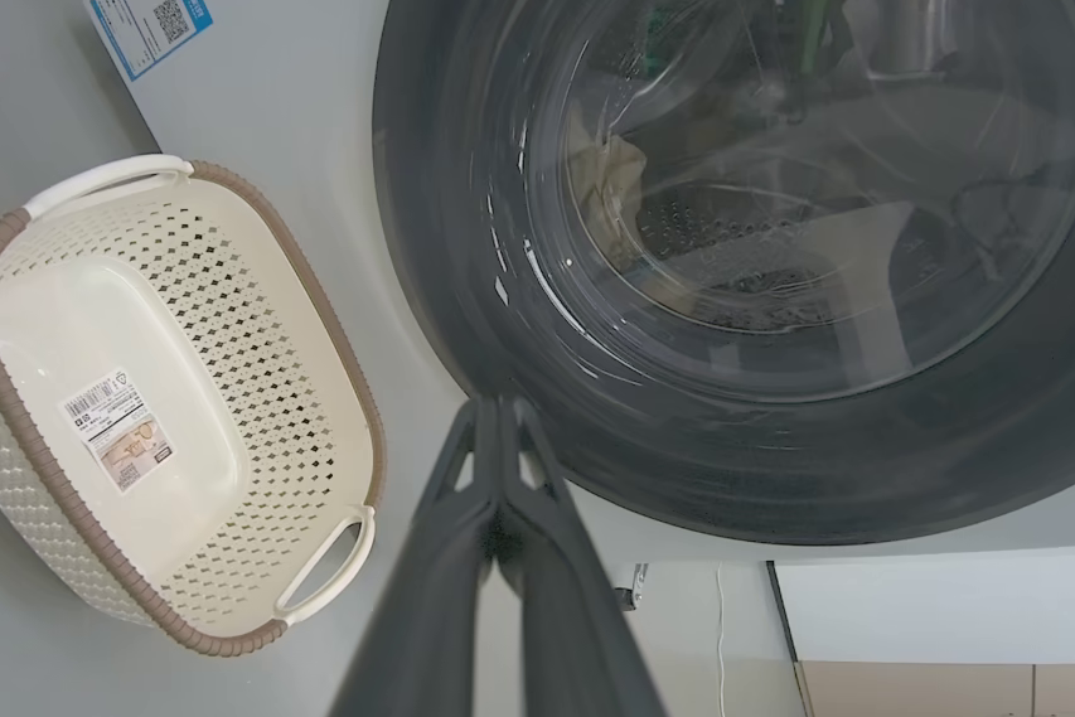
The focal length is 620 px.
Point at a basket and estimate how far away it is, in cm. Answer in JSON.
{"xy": [144, 381], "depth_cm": 49.2}
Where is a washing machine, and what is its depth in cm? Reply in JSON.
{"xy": [793, 170], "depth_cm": 37.2}
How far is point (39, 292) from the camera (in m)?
0.44
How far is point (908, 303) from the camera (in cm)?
37.2
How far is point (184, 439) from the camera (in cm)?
51.0
